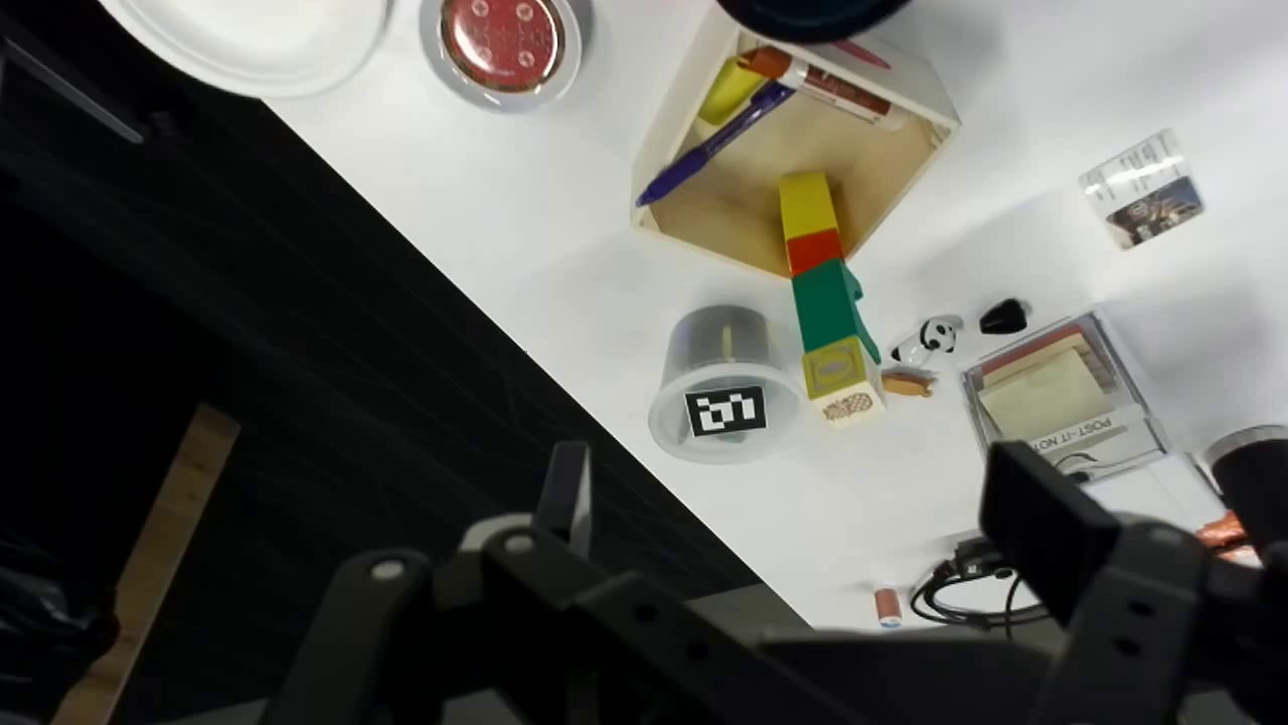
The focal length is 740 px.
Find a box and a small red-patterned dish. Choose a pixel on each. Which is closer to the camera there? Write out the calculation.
Box: at (717, 212), depth ~ 45.9 cm
Small red-patterned dish: at (503, 43), depth ~ 39.5 cm
Compare the depths: 39.5 < 45.9
Closer: small red-patterned dish
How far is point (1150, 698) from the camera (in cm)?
7.5
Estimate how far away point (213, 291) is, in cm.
158.4
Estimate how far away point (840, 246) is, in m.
0.406
